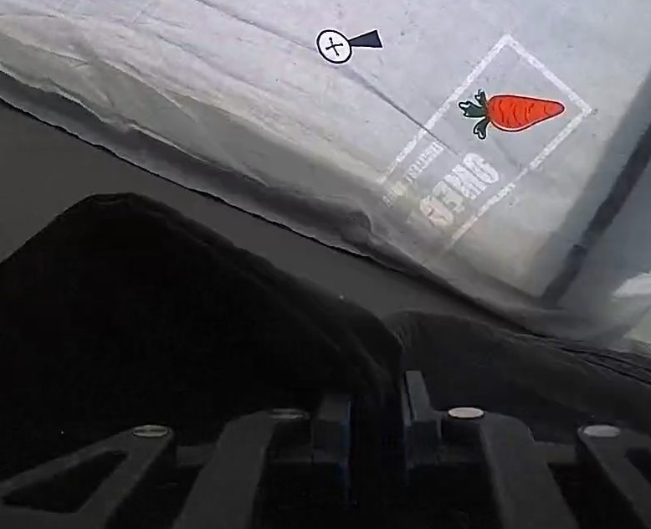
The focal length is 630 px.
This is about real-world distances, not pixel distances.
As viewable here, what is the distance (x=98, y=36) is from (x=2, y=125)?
0.115m

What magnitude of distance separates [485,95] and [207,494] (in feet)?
1.320

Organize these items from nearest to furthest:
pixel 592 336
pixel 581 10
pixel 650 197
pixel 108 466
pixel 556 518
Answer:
pixel 556 518, pixel 108 466, pixel 581 10, pixel 650 197, pixel 592 336

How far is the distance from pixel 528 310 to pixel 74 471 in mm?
448

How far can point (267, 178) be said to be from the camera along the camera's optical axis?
50.8 cm

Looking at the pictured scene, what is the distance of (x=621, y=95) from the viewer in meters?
0.390

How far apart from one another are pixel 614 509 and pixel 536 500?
0.039 ft

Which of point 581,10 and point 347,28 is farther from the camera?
point 347,28

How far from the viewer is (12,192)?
1.423 ft

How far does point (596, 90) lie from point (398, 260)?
0.200 metres

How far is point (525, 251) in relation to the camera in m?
0.482

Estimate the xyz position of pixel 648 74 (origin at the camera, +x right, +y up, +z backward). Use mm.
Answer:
(218, 129, -373)

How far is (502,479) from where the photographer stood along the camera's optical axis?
0.081 meters

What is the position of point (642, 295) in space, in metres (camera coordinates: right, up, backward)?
(0.262, -0.028, -0.477)

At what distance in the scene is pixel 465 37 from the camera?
409mm

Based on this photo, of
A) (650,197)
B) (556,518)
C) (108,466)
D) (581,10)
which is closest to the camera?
(556,518)

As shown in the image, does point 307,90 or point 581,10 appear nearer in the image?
point 581,10

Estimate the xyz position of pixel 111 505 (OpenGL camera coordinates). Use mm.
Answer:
(-28, -32, -75)

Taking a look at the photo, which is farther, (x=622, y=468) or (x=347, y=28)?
(x=347, y=28)

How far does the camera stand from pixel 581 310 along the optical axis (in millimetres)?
491

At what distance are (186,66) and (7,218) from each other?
0.194 meters

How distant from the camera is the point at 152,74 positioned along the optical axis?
20.08 inches

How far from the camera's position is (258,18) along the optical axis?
454 mm
